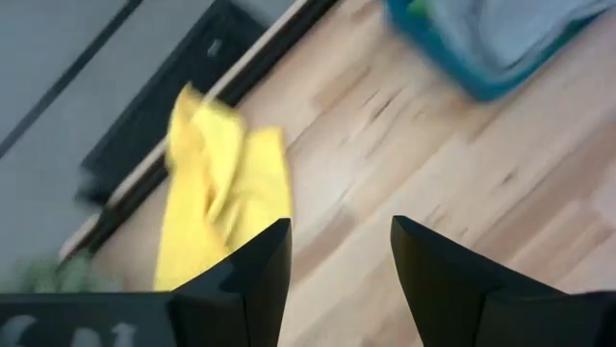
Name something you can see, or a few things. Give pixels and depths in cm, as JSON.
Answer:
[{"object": "yellow towel", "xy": [226, 193], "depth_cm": 38.0}]

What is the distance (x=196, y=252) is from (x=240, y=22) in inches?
23.17

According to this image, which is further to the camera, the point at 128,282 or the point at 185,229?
the point at 128,282

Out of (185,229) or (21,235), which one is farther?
(21,235)

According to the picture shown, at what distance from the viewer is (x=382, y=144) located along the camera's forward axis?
368mm

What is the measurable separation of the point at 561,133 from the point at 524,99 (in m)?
0.052

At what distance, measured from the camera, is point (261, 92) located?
1.353 ft

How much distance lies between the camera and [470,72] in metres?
0.319

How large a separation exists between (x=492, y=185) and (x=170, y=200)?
1.254 ft

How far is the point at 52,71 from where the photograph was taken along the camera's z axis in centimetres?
166.7

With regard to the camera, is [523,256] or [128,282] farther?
[128,282]

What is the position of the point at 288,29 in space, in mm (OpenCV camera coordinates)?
(-29, -192, 404)

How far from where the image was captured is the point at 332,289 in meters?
0.357

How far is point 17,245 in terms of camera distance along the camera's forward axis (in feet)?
5.131

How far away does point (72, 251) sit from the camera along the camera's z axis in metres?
0.422

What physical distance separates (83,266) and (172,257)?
0.098m

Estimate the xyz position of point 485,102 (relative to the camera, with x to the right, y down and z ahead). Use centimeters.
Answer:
(19.7, -8.3, 34.8)

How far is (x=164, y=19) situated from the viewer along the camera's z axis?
1.545 m
